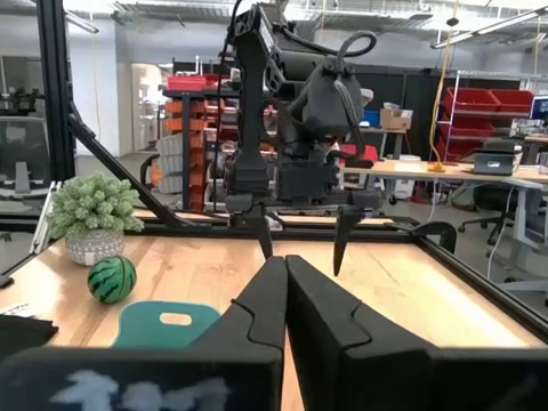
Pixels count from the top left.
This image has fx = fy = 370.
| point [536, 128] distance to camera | 153.4 inches |
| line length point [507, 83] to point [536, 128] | 52.7 inches |
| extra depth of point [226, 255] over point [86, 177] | 4.0 inches |
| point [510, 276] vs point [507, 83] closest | point [510, 276] |
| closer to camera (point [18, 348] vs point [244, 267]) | point [18, 348] |
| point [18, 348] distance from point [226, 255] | 14.7 inches |
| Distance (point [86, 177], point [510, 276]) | 113.1 inches |
